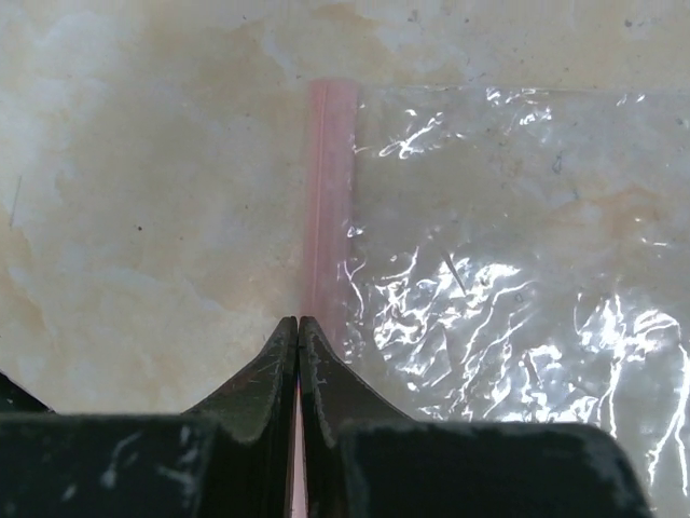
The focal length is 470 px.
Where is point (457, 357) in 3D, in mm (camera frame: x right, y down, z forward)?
(39, 35, 166)

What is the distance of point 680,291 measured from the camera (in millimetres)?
163

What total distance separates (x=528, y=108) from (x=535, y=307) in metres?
0.067

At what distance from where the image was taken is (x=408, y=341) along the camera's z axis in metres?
0.166

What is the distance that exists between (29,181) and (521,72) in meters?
0.178

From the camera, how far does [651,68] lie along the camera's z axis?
6.24 inches

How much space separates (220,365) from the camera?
0.167 metres

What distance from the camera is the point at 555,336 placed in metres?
0.165

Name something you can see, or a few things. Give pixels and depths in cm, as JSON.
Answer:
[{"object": "table", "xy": [70, 162], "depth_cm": 16.3}, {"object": "zipper", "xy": [329, 183], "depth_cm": 16.2}, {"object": "zip-top bag", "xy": [544, 270], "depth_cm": 16.3}]

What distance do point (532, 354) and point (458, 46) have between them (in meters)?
0.108

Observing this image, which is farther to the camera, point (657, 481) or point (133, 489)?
point (657, 481)

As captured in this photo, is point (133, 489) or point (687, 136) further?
point (687, 136)

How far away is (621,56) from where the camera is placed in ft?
0.519

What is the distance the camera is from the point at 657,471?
0.549ft

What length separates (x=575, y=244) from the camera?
6.38 inches

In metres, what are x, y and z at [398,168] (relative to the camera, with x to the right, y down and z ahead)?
(0.018, -0.031, 0.161)

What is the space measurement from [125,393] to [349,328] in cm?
8.8
